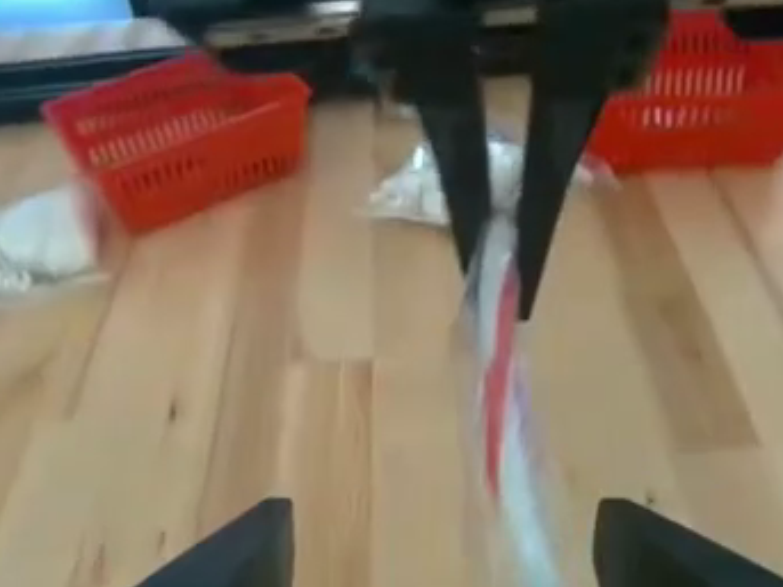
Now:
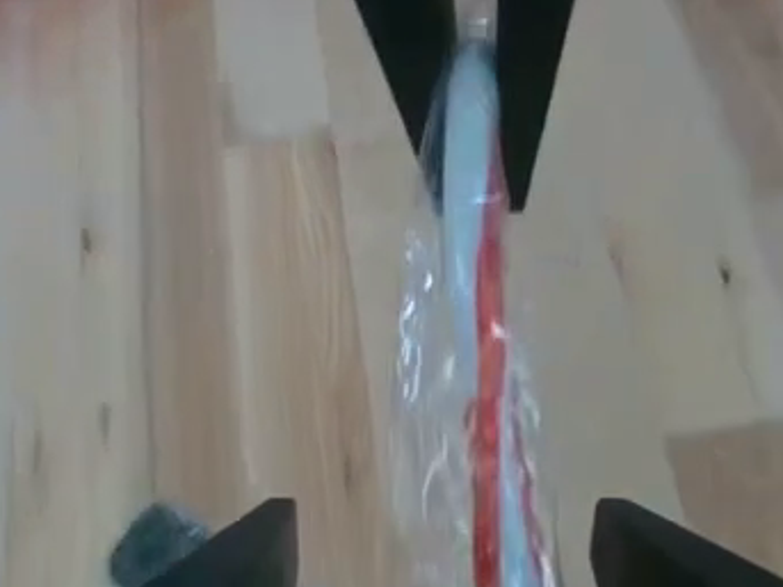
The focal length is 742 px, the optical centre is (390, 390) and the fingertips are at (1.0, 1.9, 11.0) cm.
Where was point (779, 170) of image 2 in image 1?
[694, 434]
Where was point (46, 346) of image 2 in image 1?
[125, 483]
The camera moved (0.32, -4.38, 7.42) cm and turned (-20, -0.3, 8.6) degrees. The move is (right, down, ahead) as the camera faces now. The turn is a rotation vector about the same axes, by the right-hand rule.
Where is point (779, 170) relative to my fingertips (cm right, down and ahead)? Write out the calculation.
Same point in image 1: (694, 434)
Lens distortion: small
Corrected for the turn = (694, 434) rotated by (20, 0.3, -8.6) degrees = (698, 119)
Shift in x = 698 − 779 = -81 px
Pixels from centre = 698 − 390 = 308 px
Depth = (focal length × move right − pixels from centre × move ahead) / shift = (742 × 0.32 − 308 × 7.42) / (-81) = (237.44 − 2285.36) / (-81) = -2047.92 / (-81) = 25.3 cm
Right of the camera ≈ 13.4 cm
Down from the camera ≈ -7.6 cm
From the fingertips = (right, down, depth) − fingertips = (13.4, -7.6, 25.3) − (1.0, 1.9, 11.0) = (12.4, -9.5, 14.3) cm
Is that point where the fingertips would close? no
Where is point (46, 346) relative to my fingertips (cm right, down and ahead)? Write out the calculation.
Same point in image 1: (125, 483)
Lens distortion: small
Corrected for the turn = (125, 483) rotated by (20, 0.3, -8.6) degrees = (125, 261)
Shift in y = 261 − 346 = -85 px
Pixels from centre = 261 − 390 = -129 px
Depth = (focal length × move down − pixels from centre × move ahead) / shift = (742 × (-4.38) − (-129) × 7.42) / (-85) = (-3249.96 − (-957.18)) / (-85) = -2292.78 / (-85) = 27.0 cm
Right of the camera = (x − centre x) × depth / focal length = (46 − 390) × 27.0 / 742 = -12.5 cm
Down from the camera = (y − centre y) × depth / focal length = (346 − 390) × 27.0 / 742 = -1.6 cm
From the fingertips = (right, down, depth) − fingertips = (-12.5, -1.6, 27.0) − (1.0, 1.9, 11.0) = (-13.5, -3.5, 16.0) cm
Is that point where the fingertips would close? no
